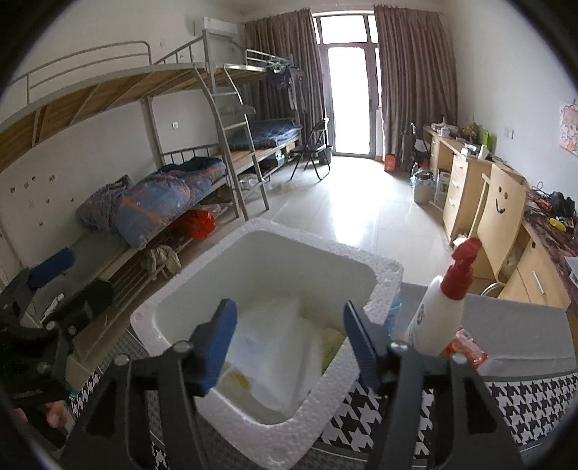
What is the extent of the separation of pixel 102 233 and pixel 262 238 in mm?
1811

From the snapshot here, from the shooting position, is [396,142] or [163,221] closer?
[163,221]

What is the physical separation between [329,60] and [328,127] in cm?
119.7

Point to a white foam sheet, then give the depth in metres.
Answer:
[274,343], 0.232 metres

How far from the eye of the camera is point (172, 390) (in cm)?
5.1

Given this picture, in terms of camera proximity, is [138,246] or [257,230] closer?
[257,230]

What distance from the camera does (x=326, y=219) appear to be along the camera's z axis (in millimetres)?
1978

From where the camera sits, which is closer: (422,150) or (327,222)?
(327,222)

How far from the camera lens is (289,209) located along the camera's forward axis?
216.9cm

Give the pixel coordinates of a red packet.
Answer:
(466,347)

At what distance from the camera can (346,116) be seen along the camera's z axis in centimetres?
306.9

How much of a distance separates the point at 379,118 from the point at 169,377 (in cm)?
374.2

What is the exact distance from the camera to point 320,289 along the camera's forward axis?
0.722 ft

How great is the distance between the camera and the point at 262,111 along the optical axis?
3326mm

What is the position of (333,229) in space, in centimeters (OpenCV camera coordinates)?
(37.4, -15.1, 185.5)

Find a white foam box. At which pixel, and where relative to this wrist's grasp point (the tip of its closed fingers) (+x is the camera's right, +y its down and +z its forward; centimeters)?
(289, 437), offset (-0.1, 6.0, -4.8)

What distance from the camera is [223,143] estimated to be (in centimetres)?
149.5

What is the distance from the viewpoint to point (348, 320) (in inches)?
4.05

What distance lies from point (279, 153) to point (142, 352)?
301.7 cm

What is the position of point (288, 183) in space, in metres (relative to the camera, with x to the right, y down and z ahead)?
(-0.008, -0.803, 2.724)
